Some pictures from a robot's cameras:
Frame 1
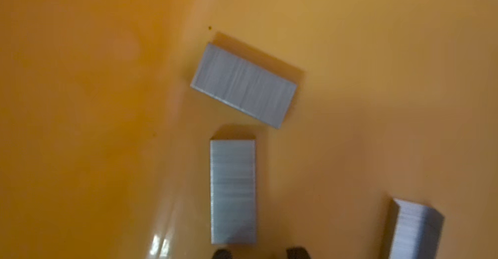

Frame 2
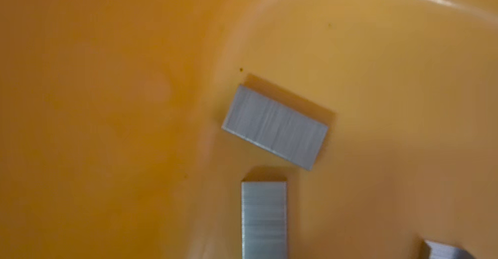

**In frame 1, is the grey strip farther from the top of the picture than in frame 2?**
no

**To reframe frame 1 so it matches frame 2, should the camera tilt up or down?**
up

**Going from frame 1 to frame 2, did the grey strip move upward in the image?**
no

